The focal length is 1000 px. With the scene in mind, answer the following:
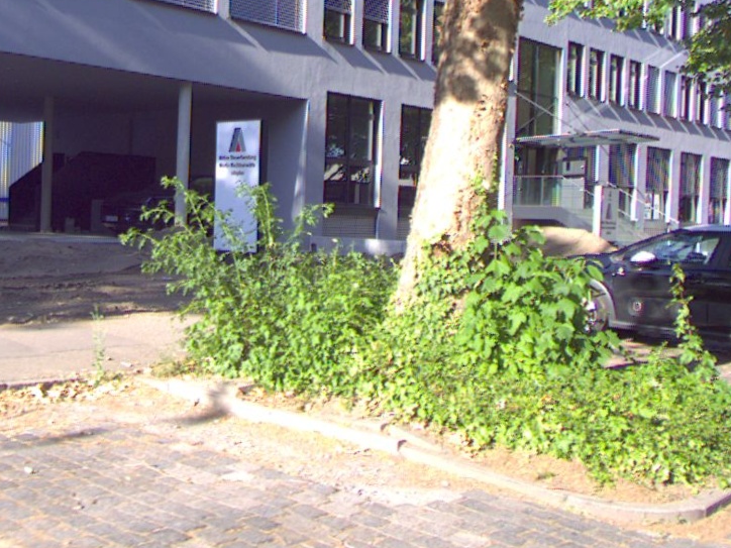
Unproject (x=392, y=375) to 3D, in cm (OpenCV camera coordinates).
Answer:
(15, 65, 693)

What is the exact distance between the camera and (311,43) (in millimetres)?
27031

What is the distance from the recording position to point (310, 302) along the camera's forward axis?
300 inches

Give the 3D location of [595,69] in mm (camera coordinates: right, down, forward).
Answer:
(8334, -7482, 40706)

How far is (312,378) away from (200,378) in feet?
2.75

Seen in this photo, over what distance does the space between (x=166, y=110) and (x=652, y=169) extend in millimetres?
23172

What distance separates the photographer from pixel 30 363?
7582 millimetres

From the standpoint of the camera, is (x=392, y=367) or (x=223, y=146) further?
(x=223, y=146)

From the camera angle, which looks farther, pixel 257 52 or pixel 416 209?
pixel 257 52

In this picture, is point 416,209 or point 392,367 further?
point 416,209

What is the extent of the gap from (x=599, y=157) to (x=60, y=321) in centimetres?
3417

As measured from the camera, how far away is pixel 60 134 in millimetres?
33559

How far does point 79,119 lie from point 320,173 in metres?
10.1

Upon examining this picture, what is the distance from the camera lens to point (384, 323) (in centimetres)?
742

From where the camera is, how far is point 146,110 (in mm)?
30905

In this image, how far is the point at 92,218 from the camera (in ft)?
99.9

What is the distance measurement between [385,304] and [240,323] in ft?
3.56

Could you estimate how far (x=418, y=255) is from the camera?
294 inches

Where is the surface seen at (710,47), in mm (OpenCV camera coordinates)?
(6479, -4267, 21562)

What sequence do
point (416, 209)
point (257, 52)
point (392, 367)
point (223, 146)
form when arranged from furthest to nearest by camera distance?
point (257, 52) > point (223, 146) > point (416, 209) > point (392, 367)

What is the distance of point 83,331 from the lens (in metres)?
9.42

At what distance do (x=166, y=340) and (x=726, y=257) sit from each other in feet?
21.9

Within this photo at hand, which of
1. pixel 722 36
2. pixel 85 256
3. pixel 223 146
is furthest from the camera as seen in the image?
pixel 722 36
